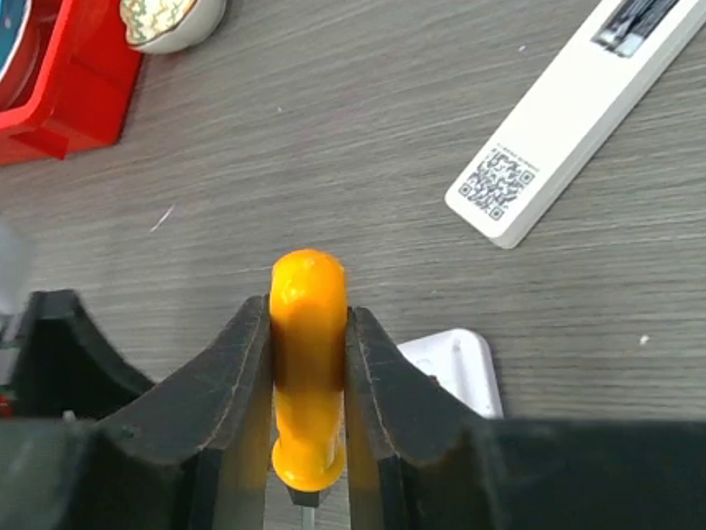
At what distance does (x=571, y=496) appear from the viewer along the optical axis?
32mm

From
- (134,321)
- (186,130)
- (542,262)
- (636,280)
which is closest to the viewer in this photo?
(636,280)

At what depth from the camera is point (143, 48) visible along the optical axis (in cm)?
44.3

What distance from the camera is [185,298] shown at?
1.305 feet

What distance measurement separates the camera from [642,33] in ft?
0.86

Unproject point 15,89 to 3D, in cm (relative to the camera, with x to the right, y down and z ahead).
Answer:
(-30.9, -16.0, 56.6)

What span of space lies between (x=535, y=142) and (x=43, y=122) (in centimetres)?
32.9

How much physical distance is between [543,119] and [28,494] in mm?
272

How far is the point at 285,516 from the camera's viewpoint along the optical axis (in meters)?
0.32

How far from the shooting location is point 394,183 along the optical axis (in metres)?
0.34

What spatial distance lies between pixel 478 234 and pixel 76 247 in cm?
32.2

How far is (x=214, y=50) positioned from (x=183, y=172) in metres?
0.10

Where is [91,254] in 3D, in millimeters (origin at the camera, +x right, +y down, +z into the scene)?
(-194, -8, 468)

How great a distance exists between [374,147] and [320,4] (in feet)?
0.40

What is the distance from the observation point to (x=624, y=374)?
0.25 metres

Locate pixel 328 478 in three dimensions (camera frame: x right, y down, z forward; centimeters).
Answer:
(-0.6, 5.1, 15.7)

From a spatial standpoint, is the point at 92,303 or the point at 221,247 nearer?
the point at 221,247

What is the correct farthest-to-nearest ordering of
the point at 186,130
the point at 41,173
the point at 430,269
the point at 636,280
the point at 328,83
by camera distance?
the point at 41,173 > the point at 186,130 > the point at 328,83 > the point at 430,269 > the point at 636,280

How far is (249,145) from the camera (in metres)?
0.41

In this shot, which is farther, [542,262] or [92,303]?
[92,303]

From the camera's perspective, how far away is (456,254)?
304 millimetres

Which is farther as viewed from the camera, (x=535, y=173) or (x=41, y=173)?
(x=41, y=173)

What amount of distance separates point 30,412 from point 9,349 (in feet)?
0.08
